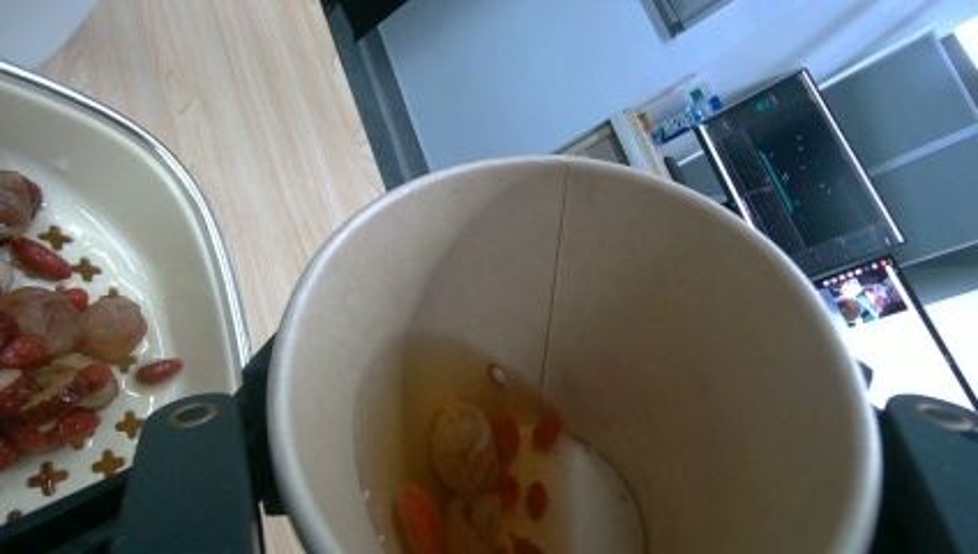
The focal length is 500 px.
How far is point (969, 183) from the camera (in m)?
1.571
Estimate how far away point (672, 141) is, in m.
1.581
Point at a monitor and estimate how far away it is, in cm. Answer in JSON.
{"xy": [799, 190], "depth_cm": 155.1}
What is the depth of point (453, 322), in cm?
11.2
